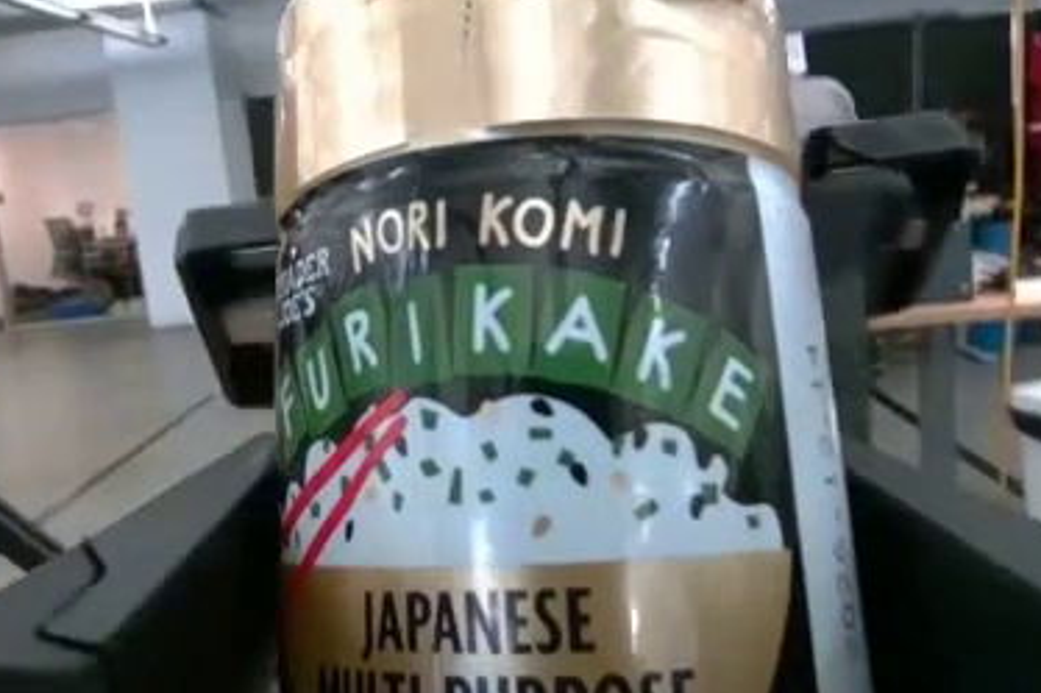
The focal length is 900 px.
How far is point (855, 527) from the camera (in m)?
0.087
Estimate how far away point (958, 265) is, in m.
2.022
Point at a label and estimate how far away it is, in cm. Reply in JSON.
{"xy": [533, 560], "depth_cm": 7.2}
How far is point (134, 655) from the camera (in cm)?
6.2
